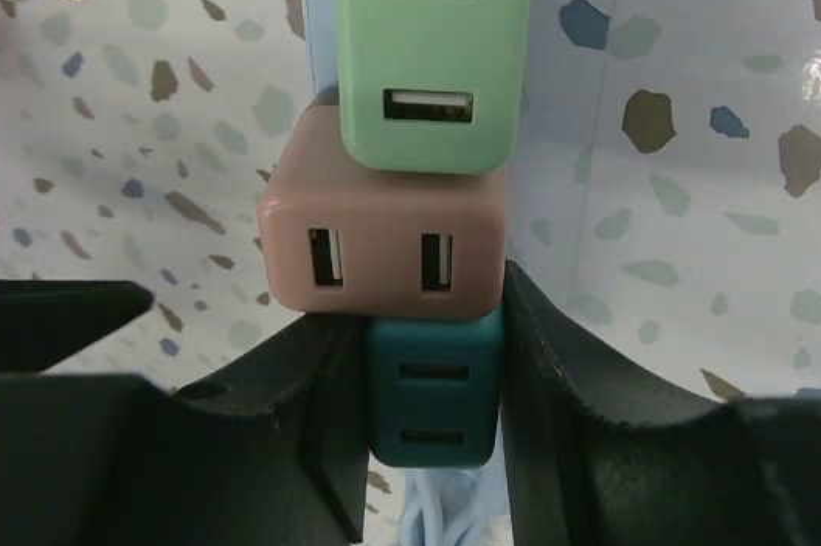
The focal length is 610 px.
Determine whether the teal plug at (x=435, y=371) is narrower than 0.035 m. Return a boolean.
true
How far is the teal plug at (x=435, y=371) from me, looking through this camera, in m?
approximately 0.100 m
